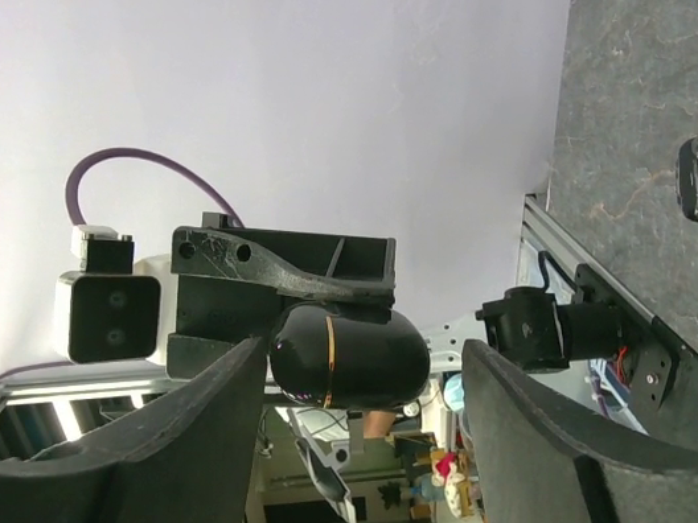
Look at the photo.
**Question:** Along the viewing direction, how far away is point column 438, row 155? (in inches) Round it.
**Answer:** About 31 in.

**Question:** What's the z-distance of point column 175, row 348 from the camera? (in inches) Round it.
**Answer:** About 9 in.

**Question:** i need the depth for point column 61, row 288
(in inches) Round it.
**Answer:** About 10 in.

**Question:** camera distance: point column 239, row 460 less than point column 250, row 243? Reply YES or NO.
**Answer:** YES.

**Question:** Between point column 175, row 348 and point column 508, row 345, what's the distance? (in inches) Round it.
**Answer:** About 15 in.

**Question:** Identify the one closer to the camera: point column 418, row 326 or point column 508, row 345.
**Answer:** Point column 508, row 345.

